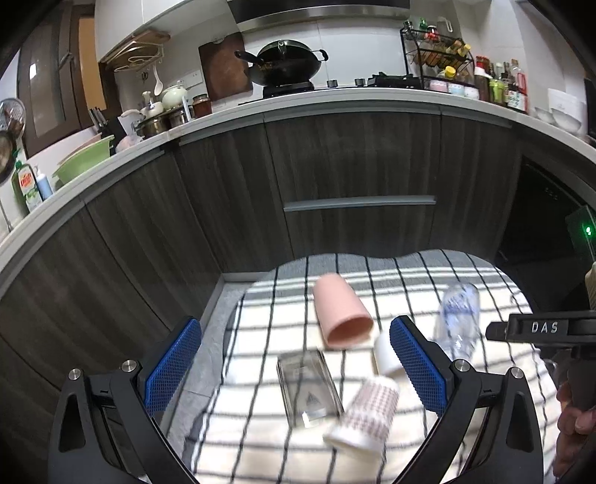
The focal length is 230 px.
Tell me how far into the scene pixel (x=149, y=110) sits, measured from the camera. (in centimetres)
About 92.8 centimetres.
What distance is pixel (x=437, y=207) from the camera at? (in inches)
29.9 inches.
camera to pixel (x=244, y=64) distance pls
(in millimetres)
About 916 millimetres from the camera.
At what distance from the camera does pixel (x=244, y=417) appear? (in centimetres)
Approximately 25.3 centimetres.
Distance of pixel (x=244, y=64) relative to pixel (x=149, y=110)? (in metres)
About 0.602 metres.
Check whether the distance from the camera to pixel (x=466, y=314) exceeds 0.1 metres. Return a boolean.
True
